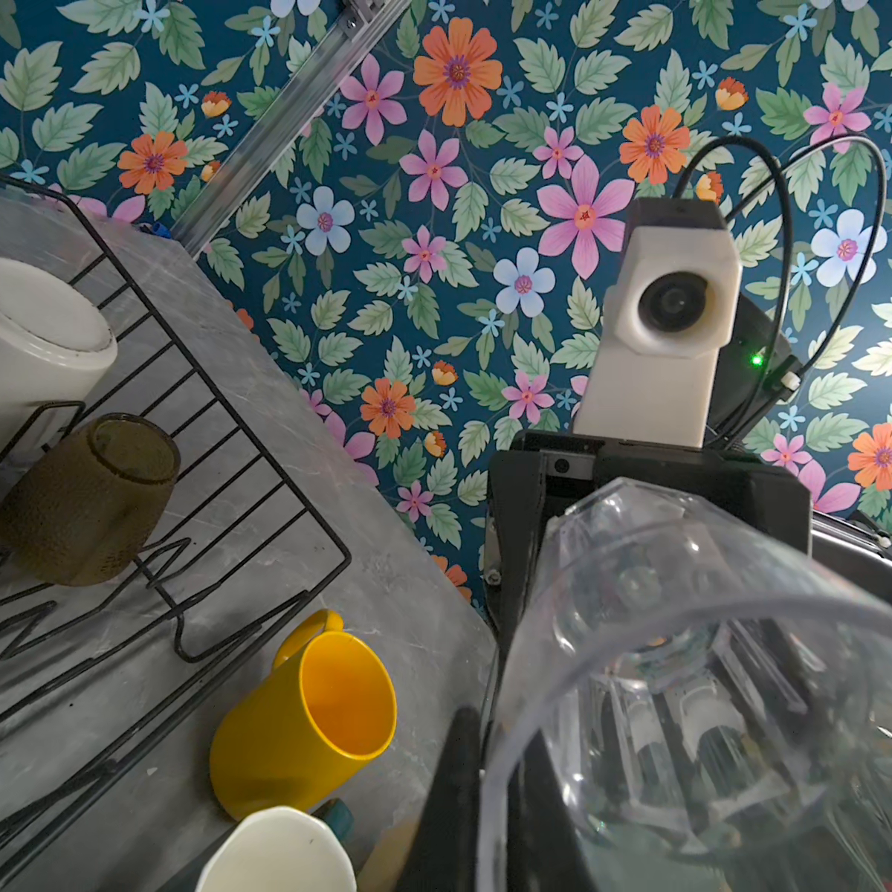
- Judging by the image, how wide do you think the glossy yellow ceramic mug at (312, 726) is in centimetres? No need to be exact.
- 8 cm, roughly.
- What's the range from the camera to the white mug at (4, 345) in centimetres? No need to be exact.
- Around 27 cm.
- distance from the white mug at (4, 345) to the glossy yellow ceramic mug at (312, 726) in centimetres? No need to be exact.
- My estimate is 26 cm.
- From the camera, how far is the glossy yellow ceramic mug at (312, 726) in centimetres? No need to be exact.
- It's roughly 28 cm from the lens.
